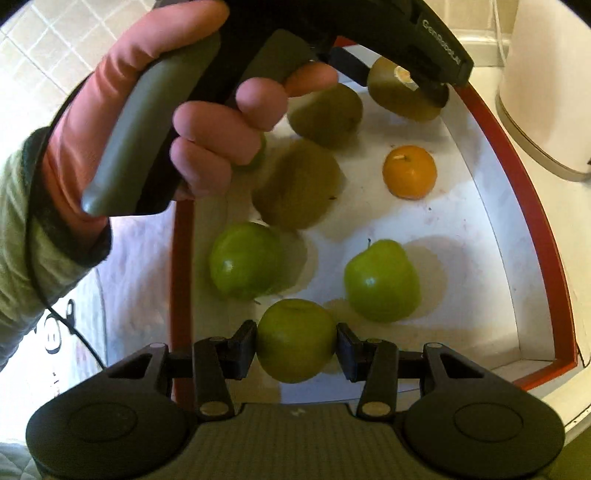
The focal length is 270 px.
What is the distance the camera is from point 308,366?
11.8 cm

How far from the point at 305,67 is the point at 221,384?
0.432 feet

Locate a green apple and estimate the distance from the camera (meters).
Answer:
[295, 339], 0.118 meters

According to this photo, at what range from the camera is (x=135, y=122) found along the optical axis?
82mm

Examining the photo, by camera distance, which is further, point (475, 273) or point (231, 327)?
point (231, 327)

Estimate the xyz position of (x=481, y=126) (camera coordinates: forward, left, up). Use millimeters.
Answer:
(141, -125, 93)

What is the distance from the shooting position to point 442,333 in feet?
0.55

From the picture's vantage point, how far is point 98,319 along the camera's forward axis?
252 millimetres

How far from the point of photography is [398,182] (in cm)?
17.8

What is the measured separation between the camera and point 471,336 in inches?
6.30

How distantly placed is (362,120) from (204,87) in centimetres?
18.5

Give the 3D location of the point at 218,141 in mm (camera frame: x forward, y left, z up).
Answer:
(93, 30, 45)

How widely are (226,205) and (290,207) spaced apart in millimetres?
83

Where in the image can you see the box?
[543,236]

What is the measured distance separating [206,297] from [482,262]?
203 mm

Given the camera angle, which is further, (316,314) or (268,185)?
(268,185)

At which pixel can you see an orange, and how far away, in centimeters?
[409,171], 17.3 centimeters

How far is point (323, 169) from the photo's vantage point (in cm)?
18.5

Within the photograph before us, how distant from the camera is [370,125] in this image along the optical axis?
226 mm
